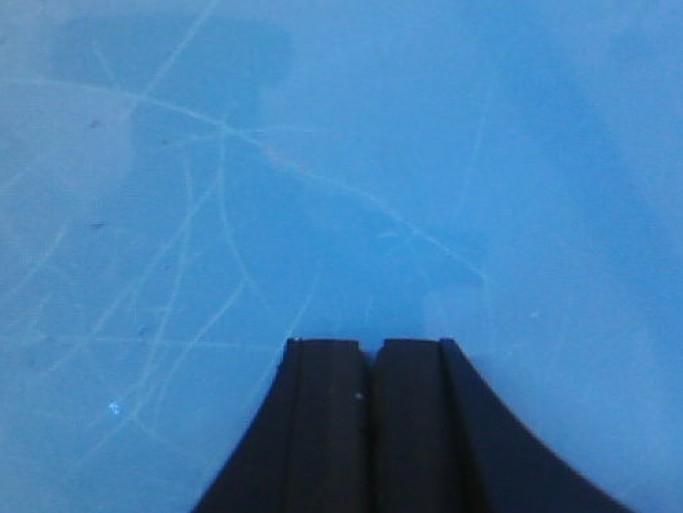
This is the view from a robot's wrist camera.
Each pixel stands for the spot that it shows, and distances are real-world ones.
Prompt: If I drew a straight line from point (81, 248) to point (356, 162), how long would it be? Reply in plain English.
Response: It comes to 5.1 centimeters.

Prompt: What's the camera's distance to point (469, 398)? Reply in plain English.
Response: Estimated at 9.7 centimeters.

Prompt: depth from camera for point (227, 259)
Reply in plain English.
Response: Looks like 12.2 centimeters.

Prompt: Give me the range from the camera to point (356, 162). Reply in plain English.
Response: Looks like 12.0 centimeters.

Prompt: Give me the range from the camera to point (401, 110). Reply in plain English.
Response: It's 11.9 centimeters away.

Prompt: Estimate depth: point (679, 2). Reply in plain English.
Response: I'd estimate 11.6 centimeters.

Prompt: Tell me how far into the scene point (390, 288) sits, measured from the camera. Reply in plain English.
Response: Roughly 12.1 centimeters.

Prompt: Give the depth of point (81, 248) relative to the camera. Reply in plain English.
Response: Estimated at 12.3 centimeters.

